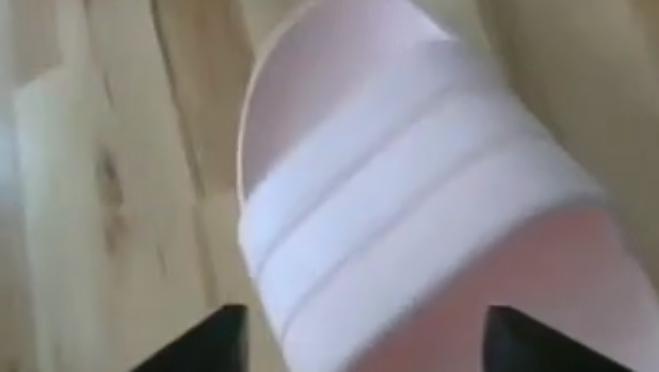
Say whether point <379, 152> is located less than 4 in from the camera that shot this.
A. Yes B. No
B
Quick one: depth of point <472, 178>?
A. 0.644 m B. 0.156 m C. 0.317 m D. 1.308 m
B
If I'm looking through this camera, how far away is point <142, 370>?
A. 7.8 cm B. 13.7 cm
A
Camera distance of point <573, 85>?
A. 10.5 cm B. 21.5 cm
B
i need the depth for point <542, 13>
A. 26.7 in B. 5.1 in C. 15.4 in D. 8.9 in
D
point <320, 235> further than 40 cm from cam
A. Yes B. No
B
